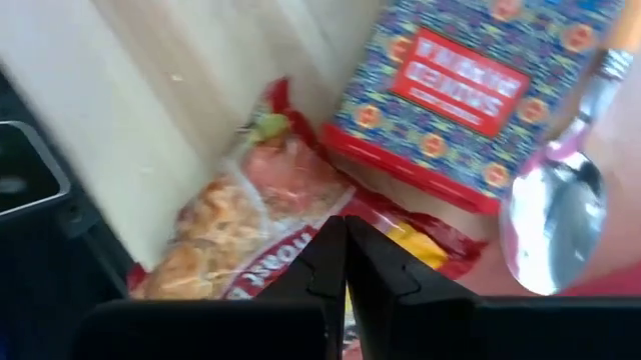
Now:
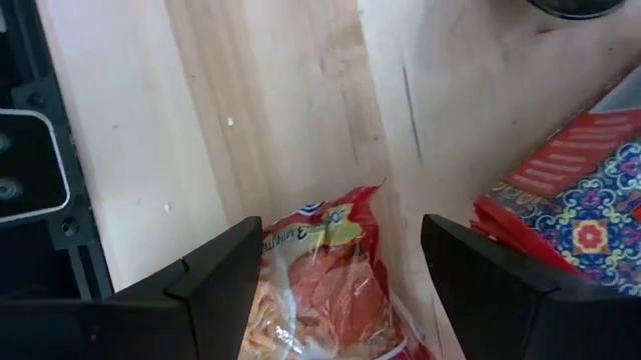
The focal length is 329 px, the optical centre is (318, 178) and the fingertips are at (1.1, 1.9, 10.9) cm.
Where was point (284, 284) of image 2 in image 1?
[242, 180]
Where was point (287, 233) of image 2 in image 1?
[237, 144]
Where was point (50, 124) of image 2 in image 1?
[23, 128]
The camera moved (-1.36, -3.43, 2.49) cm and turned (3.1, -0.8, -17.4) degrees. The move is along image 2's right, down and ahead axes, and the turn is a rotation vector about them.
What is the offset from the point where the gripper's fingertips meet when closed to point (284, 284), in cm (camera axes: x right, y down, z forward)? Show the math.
In image 1: (242, 180)
Lens distortion: small
Corrected for the turn = (242, 180) rotated by (-3.1, 0.8, 17.4) degrees = (247, 175)
Parallax in y = 175 − 284 = -109 px
Pixels from centre = 175 − 178 = -3 px
Depth = (focal length × move down − pixels from centre × move ahead) / parallax = (329 × (-3.43) − (-3) × 2.49) / (-109) = (-1128.47 − (-7.47)) / (-109) = -1121 / (-109) = 10.3 cm
Right of the camera = (x − centre x) × depth / focal length = (284 − 318) × 10.3 / 329 = -1.1 cm
Down from the camera = (y − centre y) × depth / focal length = (284 − 178) × 10.3 / 329 = 3.3 cm
Offset = (right, down, depth) − fingertips = (-1.1, 3.3, 10.3) − (1.1, 1.9, 10.9) = (-2.2, 1.4, -0.6) cm
If I closed now, would that point be between the fingertips? maybe
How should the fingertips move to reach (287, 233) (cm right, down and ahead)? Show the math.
In image 1: (237, 144)
Lens distortion: small
Corrected for the turn = (237, 144) rotated by (-3.1, 0.8, 17.4) degrees = (253, 140)
Parallax in y = 140 − 233 = -93 px
Pixels from centre = 140 − 178 = -38 px
Depth = (focal length × move down − pixels from centre × move ahead) / parallax = (329 × (-3.43) − (-38) × 2.49) / (-93) = (-1128.47 − (-94.62)) / (-93) = -1033.85 / (-93) = 11.1 cm
Right of the camera = (x − centre x) × depth / focal length = (287 − 318) × 11.1 / 329 = -1.0 cm
Down from the camera = (y − centre y) × depth / focal length = (233 − 178) × 11.1 / 329 = 1.9 cm
Offset = (right, down, depth) − fingertips = (-1.0, 1.9, 11.1) − (1.1, 1.9, 10.9) = (-2.1, 0.0, 0.2) cm
If I closed now, would that point be between the fingertips? maybe
